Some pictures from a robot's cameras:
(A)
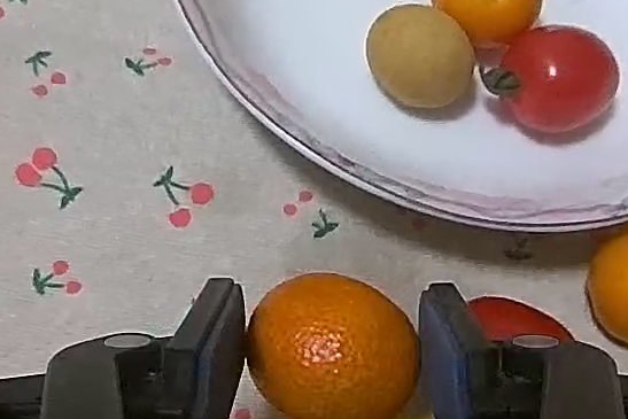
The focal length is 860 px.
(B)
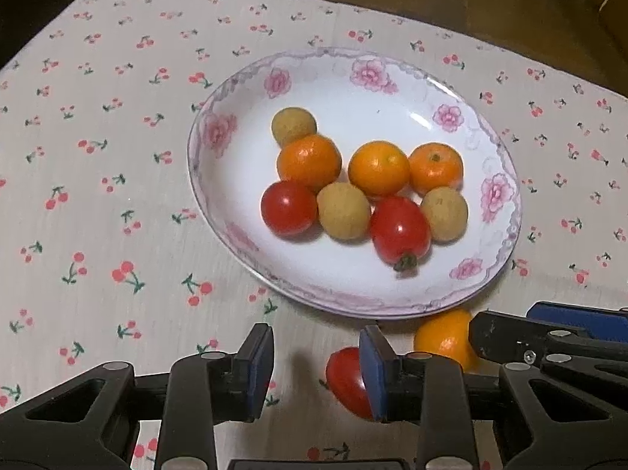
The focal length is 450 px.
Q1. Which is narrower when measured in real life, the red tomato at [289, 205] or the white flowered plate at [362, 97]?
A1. The red tomato.

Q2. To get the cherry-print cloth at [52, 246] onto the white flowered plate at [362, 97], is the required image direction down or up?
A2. Up.

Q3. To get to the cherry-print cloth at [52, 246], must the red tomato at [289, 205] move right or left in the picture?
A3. Left.

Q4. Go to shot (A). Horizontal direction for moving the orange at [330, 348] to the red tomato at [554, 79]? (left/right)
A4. Right.

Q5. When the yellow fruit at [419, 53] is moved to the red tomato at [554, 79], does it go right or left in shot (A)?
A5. Right.

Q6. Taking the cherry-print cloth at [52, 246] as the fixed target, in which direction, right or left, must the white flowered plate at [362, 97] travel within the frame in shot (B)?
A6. Left.

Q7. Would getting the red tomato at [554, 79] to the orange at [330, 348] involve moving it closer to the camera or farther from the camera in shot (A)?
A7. Closer.

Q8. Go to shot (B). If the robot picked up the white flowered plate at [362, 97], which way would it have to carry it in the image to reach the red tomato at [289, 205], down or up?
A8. Down.

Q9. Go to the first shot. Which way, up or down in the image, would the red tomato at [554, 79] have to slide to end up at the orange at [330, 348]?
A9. Down.

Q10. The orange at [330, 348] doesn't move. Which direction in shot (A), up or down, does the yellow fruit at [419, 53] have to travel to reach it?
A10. Down.

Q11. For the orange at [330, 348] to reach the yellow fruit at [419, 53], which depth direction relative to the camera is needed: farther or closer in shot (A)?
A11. Farther.

